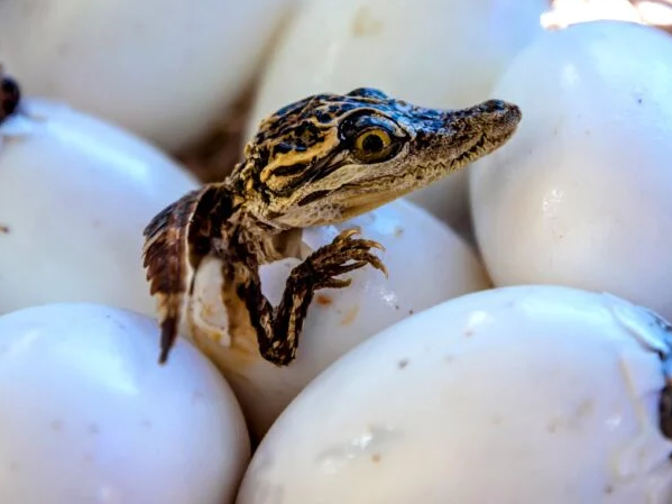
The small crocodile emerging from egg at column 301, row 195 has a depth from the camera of 9.8 inches.
